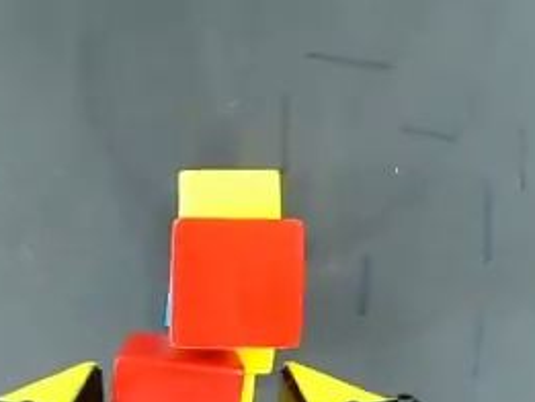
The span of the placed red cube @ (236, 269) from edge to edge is 2.9 centimeters.
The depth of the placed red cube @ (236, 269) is 9.4 centimeters.
